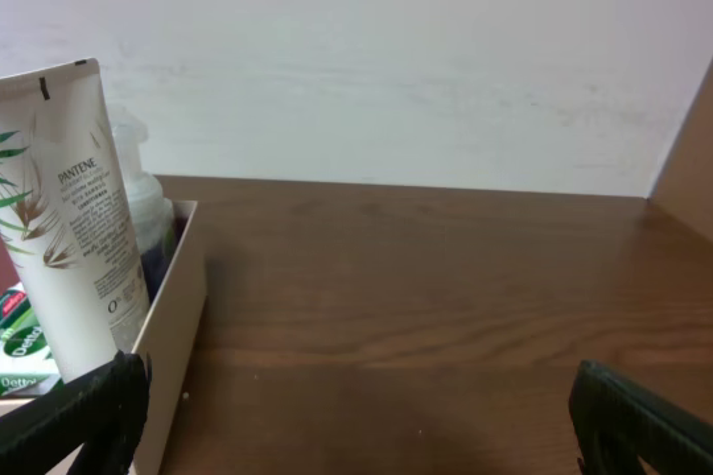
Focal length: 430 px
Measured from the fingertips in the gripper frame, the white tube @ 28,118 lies 12.4 cm to the left, 4.5 cm up and 9.0 cm forward.
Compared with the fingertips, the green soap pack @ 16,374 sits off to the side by 21.0 cm to the left.
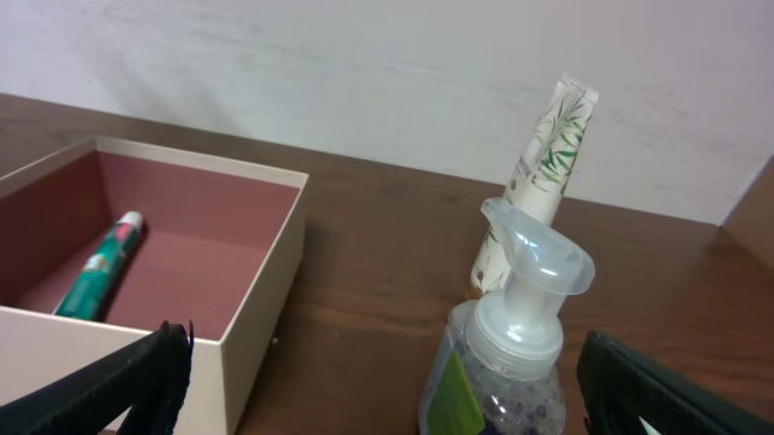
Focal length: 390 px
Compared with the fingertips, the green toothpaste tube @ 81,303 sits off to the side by 21.5 cm to the left.
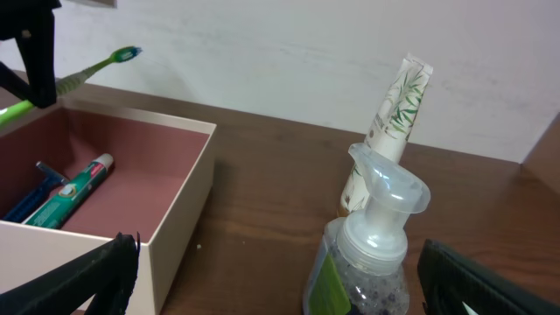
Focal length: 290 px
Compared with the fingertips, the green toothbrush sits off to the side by 20.3 cm to the left.
